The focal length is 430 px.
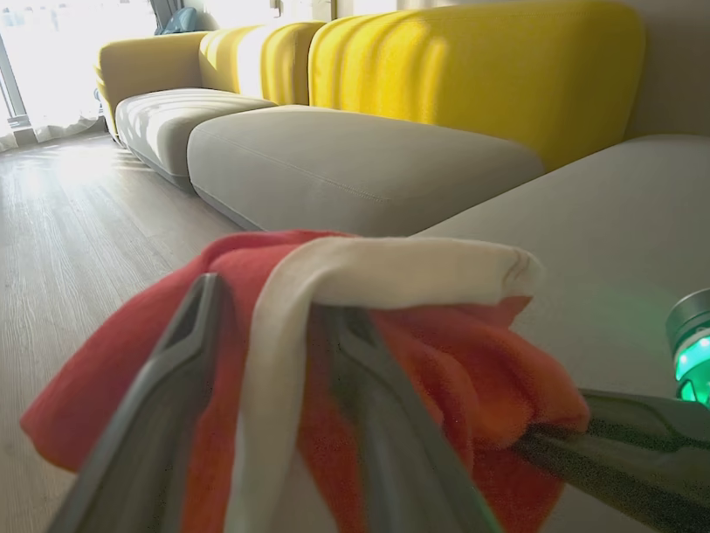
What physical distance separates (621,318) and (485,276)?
0.44 m

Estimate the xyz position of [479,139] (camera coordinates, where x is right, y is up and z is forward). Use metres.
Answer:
(0.318, 0.331, 1.151)

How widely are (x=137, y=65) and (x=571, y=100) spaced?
244.5 centimetres

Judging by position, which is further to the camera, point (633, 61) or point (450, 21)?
point (450, 21)

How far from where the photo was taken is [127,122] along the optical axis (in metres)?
2.20

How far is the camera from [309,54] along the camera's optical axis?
1787 mm

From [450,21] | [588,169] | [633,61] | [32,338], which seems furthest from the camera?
[450,21]

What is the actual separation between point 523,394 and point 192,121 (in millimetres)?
1811

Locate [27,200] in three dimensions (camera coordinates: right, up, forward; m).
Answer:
(-1.643, 0.325, 1.882)

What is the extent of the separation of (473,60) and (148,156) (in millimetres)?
1612

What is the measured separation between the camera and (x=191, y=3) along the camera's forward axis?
3.12 meters

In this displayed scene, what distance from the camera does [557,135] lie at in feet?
3.72

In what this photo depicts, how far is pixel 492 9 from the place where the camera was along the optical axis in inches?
46.79

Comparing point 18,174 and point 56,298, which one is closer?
point 56,298

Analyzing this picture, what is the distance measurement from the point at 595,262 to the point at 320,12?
2023mm

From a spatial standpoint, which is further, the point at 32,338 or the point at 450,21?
the point at 450,21

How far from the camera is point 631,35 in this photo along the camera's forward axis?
1.10m

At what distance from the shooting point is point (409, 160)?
993 mm

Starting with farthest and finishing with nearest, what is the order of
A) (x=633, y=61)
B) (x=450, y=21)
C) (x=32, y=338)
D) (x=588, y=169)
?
(x=450, y=21)
(x=633, y=61)
(x=32, y=338)
(x=588, y=169)

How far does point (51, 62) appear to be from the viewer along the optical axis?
286.1 cm

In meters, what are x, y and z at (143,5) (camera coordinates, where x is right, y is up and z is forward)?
(-1.723, 2.155, 3.119)

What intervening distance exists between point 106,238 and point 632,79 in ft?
5.65

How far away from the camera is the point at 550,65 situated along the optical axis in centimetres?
108.4
